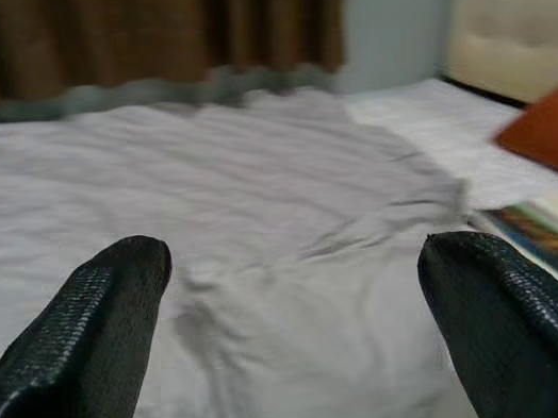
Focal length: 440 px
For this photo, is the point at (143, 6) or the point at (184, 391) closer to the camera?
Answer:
the point at (184, 391)
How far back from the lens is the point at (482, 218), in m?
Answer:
about 0.694 metres
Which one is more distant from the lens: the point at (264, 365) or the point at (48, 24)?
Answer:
the point at (48, 24)
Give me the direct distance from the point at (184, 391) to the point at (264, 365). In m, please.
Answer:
about 0.087 metres
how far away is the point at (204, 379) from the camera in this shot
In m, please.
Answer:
about 0.436 metres
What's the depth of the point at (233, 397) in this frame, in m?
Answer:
about 0.418 metres
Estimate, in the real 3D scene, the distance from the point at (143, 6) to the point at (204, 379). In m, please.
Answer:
about 0.909 metres
